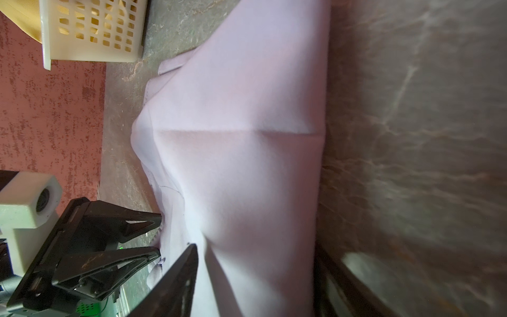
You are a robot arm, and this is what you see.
Question: From the wrist camera, does the cloth at <229, 129> show up left or right of the gripper?
Answer: left

Question: Compute the lateral displacement of the white basket at <90, 30> from the center of the fingertips.
Answer: left: 209 mm

Question: Along the gripper's forward direction, how far do the fingertips have left to the cloth at <229, 129>?
Answer: 17 mm

Question: How far forward is the white basket at <90, 30>, measured from the fingertips along where the gripper points?
Answer: 208 mm

Question: you need to point at the white basket at <90, 30> - up or down in your camera picture?
Answer: up

